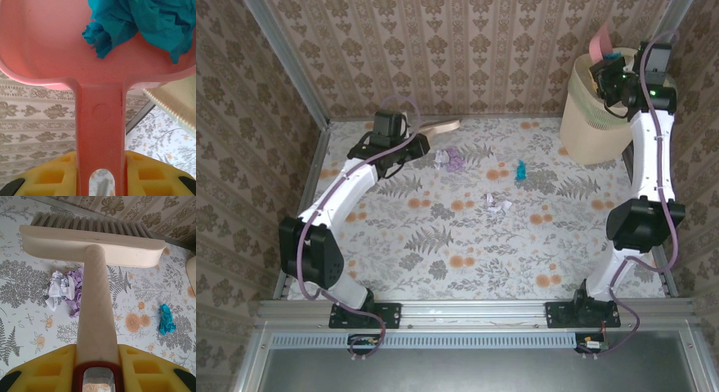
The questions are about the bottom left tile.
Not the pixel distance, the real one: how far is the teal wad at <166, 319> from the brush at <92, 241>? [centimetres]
33.0 centimetres
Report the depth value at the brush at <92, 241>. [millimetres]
153 millimetres
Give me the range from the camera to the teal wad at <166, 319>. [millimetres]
406 millimetres
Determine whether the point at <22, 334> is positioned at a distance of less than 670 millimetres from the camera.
yes
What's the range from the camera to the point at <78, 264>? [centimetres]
35.6 centimetres
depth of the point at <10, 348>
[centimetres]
25.3 centimetres
